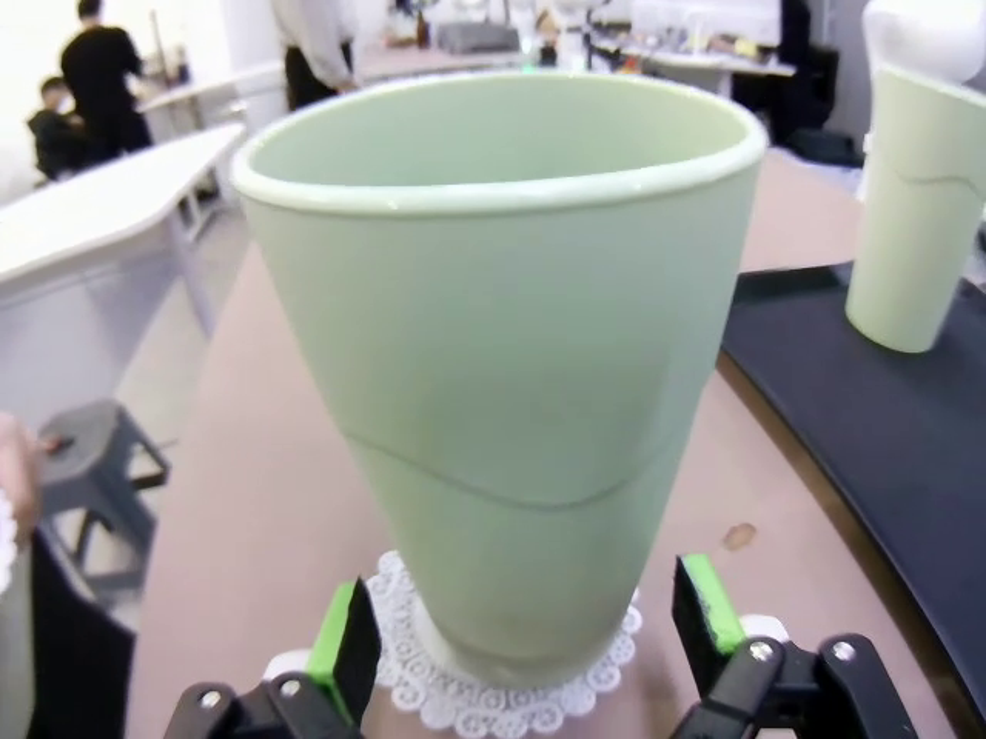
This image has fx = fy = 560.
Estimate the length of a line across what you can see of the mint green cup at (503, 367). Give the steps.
Real span ≈ 6.9 cm
Endpoints: (344, 433), (737, 273)
Span in the image = sqrt((737 - 344)^2 + (433 - 273)^2) = 424 px
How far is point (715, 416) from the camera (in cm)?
25.0
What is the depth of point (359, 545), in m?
0.21
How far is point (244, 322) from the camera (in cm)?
34.9
